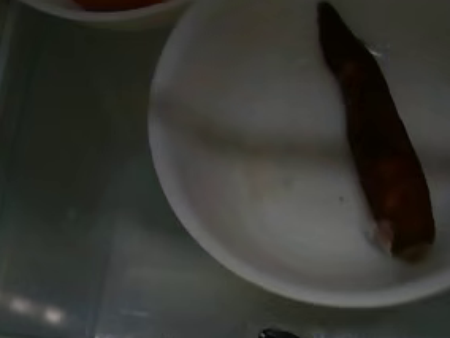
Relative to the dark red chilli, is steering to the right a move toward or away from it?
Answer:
toward
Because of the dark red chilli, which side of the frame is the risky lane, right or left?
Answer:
right
